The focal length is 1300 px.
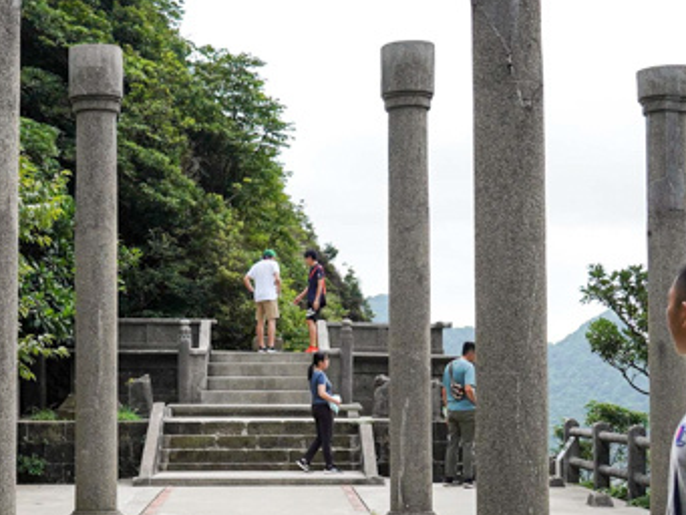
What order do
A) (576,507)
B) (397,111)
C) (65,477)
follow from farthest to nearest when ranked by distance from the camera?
(65,477) → (576,507) → (397,111)

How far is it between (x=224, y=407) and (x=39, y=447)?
3930 millimetres

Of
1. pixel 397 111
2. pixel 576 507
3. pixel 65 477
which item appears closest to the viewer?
pixel 397 111

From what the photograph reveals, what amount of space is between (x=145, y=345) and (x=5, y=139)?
17.5 m

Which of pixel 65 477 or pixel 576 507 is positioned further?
pixel 65 477

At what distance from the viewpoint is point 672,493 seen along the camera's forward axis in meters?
3.55

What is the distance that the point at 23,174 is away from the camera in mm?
15581

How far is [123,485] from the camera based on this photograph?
17296 mm

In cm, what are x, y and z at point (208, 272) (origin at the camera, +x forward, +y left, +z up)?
(3037, 319, -36)

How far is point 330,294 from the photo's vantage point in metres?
36.1

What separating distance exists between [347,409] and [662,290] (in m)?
9.79

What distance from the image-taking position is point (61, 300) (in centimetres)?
1831

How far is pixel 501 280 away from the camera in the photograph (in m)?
7.29

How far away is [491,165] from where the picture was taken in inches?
290

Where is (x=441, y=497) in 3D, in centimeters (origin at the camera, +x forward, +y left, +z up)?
(1623, -120, -299)

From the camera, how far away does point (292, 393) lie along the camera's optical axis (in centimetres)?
2373

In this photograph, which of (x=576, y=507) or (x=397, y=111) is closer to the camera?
(x=397, y=111)

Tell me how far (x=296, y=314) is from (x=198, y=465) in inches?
547

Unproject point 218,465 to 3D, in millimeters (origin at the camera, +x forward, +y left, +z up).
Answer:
(18899, 1840, -3057)

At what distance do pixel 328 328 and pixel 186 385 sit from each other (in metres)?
3.94

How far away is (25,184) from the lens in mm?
14888

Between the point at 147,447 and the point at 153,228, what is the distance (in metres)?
12.6
